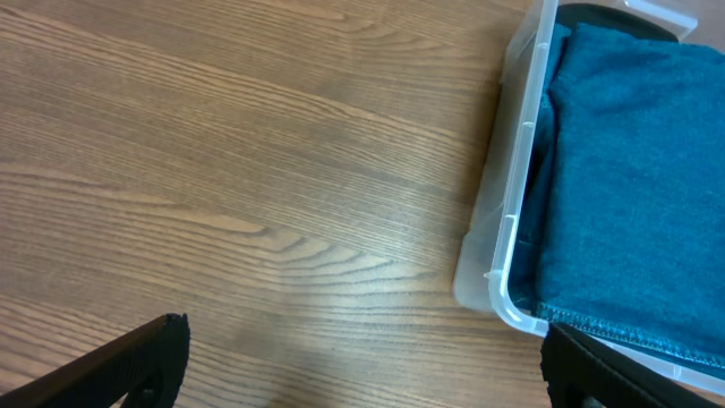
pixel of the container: (499, 228)
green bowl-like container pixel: Not in the image
